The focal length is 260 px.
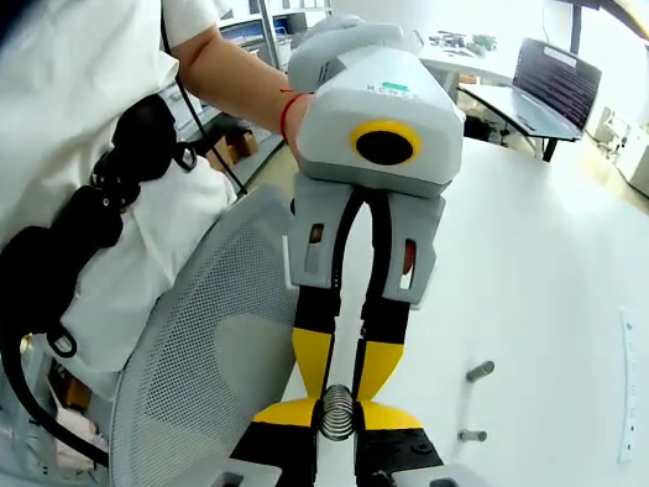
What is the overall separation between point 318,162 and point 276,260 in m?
0.241

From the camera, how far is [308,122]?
96 mm

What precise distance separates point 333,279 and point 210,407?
24.7cm

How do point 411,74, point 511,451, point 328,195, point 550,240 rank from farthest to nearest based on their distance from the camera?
point 550,240, point 511,451, point 328,195, point 411,74

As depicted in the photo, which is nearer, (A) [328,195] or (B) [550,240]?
(A) [328,195]

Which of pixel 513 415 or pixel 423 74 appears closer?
pixel 423 74

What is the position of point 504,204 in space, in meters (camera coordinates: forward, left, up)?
(0.428, -0.355, 0.089)

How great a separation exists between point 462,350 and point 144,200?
38.2 cm

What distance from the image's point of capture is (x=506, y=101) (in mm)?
552

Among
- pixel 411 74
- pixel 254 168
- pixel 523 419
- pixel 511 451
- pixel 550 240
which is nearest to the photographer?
pixel 411 74

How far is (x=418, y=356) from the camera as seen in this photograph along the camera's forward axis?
11.28 inches

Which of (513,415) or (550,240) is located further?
(550,240)

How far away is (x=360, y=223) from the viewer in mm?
438

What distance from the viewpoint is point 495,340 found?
0.278 meters

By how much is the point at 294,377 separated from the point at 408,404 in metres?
0.144

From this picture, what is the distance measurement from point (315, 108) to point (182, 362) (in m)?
0.276

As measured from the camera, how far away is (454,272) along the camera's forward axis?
1.157 feet

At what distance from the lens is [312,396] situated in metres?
0.121

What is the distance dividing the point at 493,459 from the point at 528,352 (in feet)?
0.500

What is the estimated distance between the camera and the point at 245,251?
0.312 m

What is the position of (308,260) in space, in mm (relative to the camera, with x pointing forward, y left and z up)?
(132, 8, -8)

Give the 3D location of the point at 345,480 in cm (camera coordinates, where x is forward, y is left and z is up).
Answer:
(20.3, -2.2, -26.2)

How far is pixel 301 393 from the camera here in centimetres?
27.9
